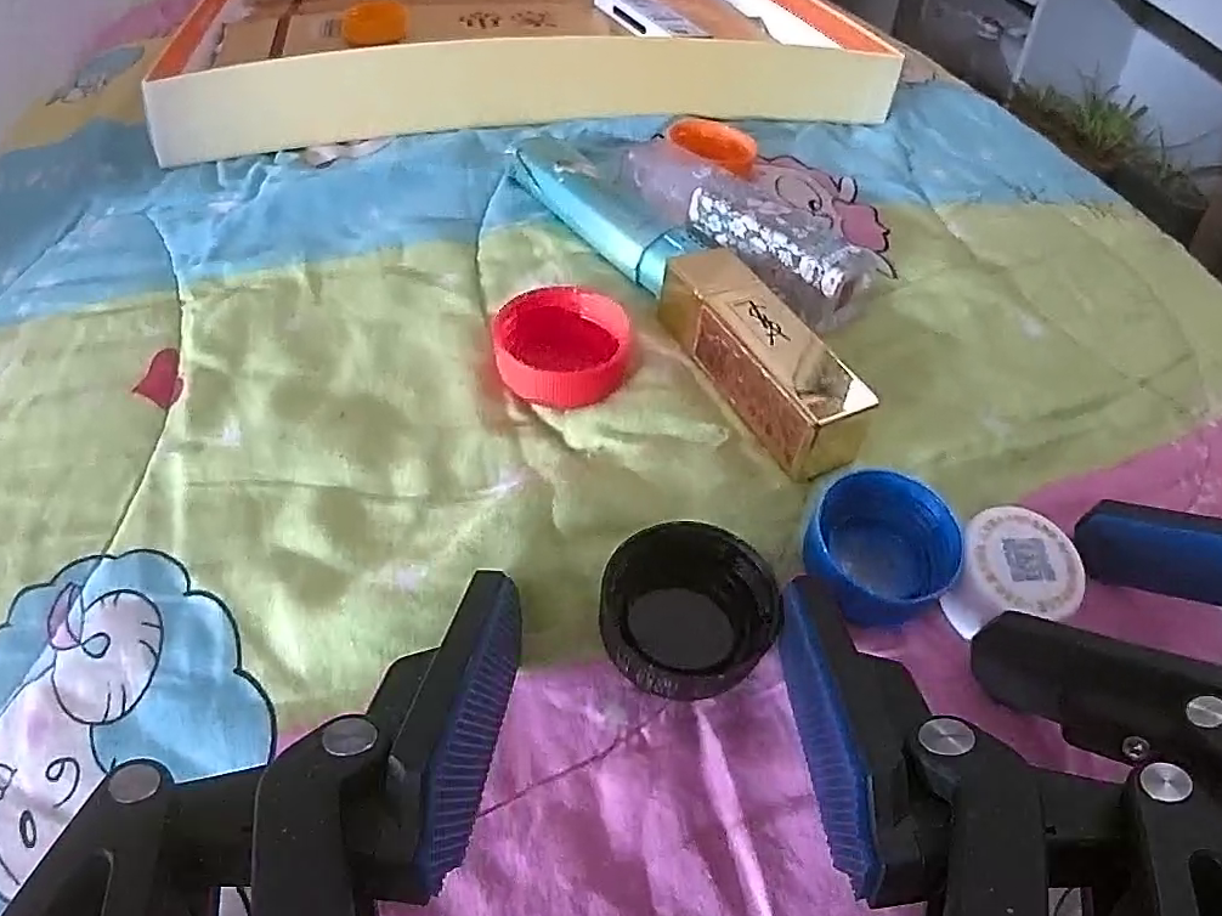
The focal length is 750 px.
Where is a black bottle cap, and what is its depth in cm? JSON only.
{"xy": [692, 616], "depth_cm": 12.8}
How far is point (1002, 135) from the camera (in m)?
0.337
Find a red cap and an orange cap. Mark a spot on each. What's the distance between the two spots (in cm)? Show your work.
Red cap: pixel (558, 337), depth ≈ 17.4 cm
Orange cap: pixel (713, 134), depth ≈ 25.0 cm
Gap in the image plane ≈ 8.9 cm
Depth gap = 25.0 - 17.4 = 7.6 cm
Distance = √(gap in the image plane² + depth gap²) = √(8.9² + 7.6²) = 11.7 cm
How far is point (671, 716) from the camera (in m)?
0.117
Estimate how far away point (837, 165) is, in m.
0.267
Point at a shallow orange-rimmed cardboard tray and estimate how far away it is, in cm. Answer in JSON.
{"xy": [807, 62], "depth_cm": 27.6}
